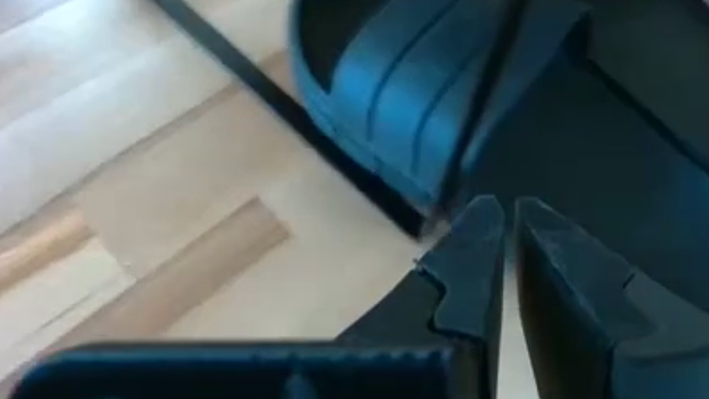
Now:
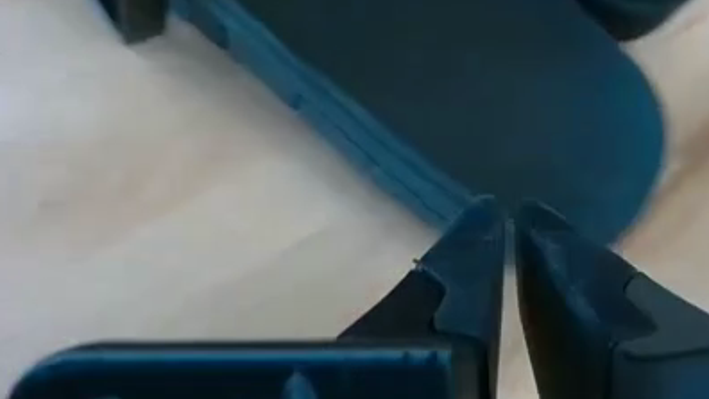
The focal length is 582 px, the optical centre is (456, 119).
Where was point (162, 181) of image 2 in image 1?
hidden
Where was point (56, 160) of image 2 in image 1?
hidden
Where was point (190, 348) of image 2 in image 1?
on the gripper
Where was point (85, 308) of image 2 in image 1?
out of view
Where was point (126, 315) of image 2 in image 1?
out of view
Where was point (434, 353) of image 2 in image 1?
on the gripper
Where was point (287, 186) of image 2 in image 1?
hidden
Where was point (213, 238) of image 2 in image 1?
hidden
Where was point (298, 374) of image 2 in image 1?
on the gripper
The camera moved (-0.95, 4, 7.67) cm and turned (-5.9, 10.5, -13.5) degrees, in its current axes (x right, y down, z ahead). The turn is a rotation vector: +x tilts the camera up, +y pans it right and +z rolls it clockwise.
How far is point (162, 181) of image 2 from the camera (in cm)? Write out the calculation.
In image 1: hidden, so can't triangulate
Depth by eye ≈ 14.8 cm
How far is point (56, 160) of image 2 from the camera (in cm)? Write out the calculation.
In image 1: hidden, so can't triangulate
Depth by eye ≈ 14.0 cm
